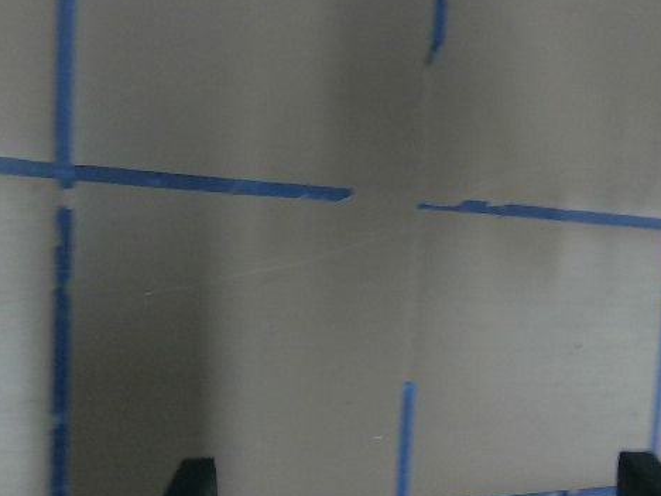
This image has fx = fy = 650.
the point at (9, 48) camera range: 391 millimeters
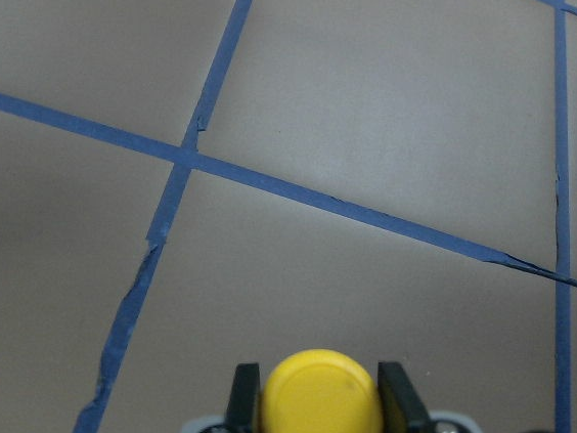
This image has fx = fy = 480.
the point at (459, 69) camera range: 339 millimeters
